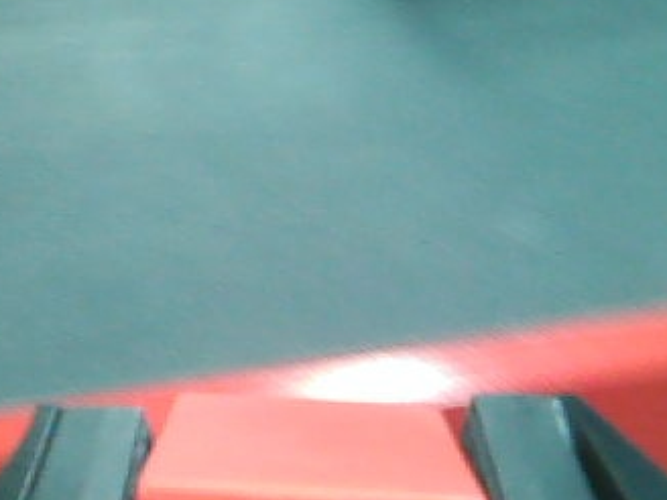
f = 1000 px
1. Locate the dark mat and estimate the distance from the camera (millimeters).
(253,104), 812 mm
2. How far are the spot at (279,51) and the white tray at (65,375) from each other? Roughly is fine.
no white tray in view
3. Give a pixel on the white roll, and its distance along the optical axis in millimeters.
no white roll visible
